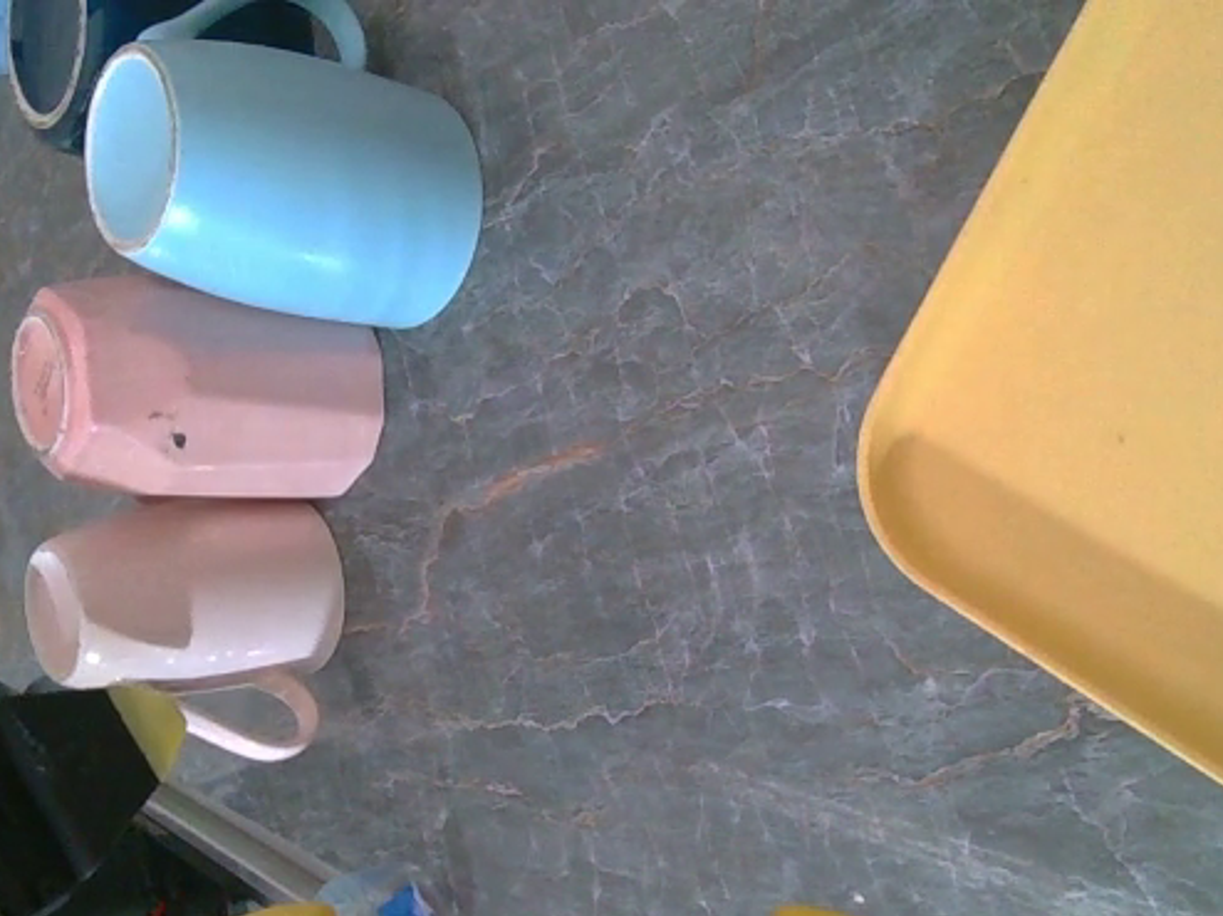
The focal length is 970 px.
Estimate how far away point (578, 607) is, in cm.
32.0
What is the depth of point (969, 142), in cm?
22.3
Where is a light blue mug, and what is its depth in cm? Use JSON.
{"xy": [283, 186], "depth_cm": 27.9}
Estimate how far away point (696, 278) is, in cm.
27.6
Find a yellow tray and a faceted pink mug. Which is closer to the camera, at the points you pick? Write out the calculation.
Yellow tray: pixel (1137, 422), depth ≈ 20.4 cm
Faceted pink mug: pixel (209, 399), depth ≈ 32.3 cm
Compare the depths: 20.4 < 32.3
Answer: yellow tray
